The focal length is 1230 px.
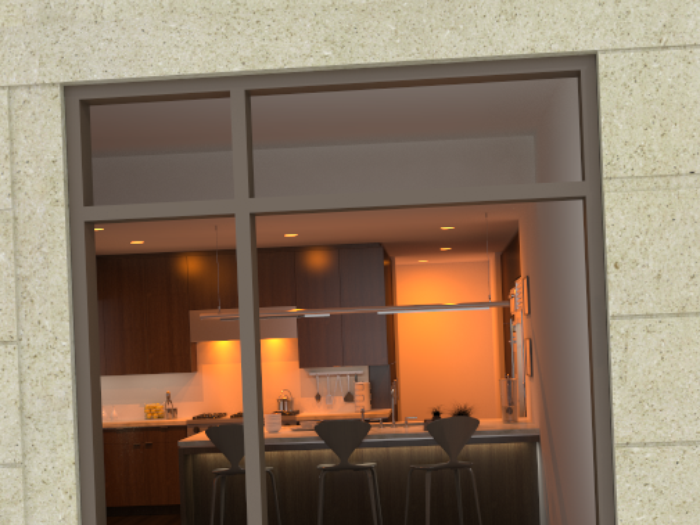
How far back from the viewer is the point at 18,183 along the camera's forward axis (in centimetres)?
543

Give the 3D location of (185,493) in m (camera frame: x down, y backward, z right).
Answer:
(1.75, -9.21, -1.25)

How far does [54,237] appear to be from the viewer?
5.39 m

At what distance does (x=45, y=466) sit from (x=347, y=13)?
7.72ft

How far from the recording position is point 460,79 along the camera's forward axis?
5.37 m

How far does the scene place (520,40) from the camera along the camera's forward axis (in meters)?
5.22

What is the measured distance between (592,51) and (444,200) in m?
0.88

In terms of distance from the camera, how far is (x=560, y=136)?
6836 millimetres

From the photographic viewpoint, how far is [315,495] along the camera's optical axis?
30.9 ft

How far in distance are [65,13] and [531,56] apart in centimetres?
202

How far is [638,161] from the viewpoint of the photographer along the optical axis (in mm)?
5154

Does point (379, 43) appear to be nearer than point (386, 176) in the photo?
Yes

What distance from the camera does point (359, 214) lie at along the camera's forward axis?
948cm

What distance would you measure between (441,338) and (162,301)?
15.6 feet

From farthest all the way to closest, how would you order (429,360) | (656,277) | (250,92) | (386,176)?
(429,360)
(386,176)
(250,92)
(656,277)

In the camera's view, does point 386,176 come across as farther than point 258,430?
Yes

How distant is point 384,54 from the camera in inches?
207

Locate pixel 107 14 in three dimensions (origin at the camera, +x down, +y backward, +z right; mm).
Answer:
(-1070, -5401, -1049)

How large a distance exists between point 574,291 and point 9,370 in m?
2.88

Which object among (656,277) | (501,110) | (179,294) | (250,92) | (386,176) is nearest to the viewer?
(656,277)

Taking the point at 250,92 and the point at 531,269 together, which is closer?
the point at 250,92

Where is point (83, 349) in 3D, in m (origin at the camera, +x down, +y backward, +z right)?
(0.38, -5.40, -1.17)

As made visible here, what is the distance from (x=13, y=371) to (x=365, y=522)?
15.1ft
